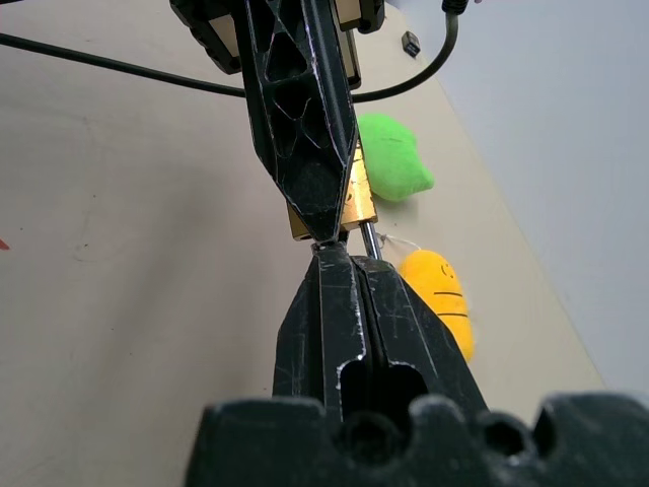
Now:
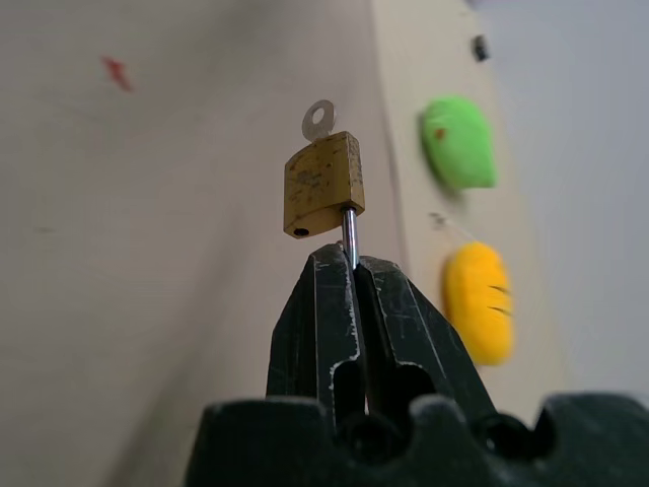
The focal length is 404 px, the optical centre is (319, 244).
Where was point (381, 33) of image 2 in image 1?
hidden
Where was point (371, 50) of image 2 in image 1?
hidden
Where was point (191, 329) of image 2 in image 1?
[126, 469]
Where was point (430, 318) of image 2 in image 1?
on the gripper
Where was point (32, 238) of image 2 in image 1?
out of view
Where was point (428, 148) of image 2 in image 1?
hidden
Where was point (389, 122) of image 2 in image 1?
hidden
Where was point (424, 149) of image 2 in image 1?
hidden
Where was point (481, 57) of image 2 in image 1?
[409, 53]
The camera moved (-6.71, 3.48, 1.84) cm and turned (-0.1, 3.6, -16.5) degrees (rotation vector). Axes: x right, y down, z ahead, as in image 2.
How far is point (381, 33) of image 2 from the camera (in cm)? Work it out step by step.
Match in image 1: hidden, so can't triangulate
Depth by eye ≈ 34.3 cm
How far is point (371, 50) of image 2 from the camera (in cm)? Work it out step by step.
Match in image 1: hidden, so can't triangulate
Depth by eye ≈ 31.7 cm
